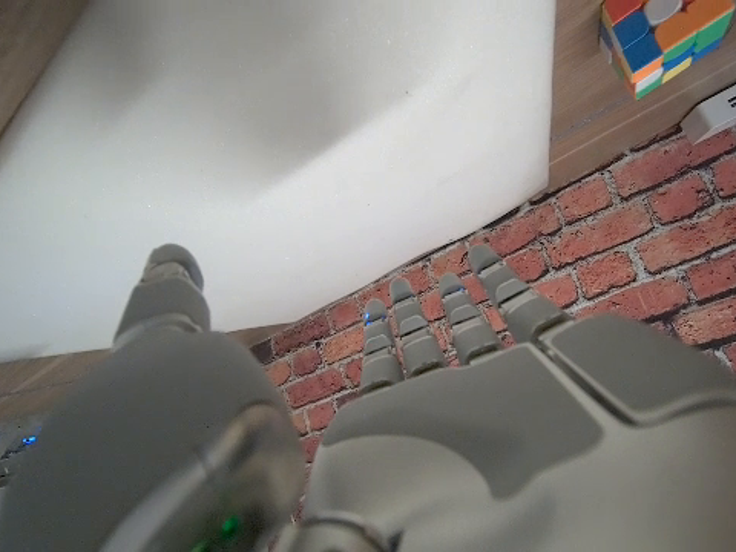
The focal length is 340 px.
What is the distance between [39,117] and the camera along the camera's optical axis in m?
0.174

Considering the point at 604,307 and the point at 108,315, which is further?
the point at 604,307

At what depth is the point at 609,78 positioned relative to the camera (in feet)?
1.162

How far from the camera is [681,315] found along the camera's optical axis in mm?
593

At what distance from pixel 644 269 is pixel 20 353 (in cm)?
95.3

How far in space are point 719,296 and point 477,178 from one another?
1.703 feet

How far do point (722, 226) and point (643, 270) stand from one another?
0.434 feet

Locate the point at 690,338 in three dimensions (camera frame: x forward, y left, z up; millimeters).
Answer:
(586, -573, -102)

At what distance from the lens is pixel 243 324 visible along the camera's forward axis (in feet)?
2.159

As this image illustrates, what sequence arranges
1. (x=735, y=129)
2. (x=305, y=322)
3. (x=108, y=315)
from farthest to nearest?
1. (x=305, y=322)
2. (x=735, y=129)
3. (x=108, y=315)

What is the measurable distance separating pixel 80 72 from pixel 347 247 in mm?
341

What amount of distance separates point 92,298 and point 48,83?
0.255 m

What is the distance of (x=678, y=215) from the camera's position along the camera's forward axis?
0.600m

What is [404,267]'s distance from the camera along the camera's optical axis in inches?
32.05

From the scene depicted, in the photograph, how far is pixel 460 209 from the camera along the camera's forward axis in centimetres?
50.4

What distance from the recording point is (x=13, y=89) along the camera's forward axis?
158 mm

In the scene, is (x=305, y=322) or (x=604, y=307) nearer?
(x=604, y=307)

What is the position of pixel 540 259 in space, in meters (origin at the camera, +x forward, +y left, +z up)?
(0.689, -0.354, 0.030)

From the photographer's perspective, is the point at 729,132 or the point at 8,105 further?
the point at 729,132

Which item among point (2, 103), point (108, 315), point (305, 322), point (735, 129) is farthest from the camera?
point (305, 322)

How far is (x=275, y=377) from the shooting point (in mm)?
964

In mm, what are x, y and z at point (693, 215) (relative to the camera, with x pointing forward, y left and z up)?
(592, -579, 98)

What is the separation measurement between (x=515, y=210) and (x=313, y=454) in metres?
0.751
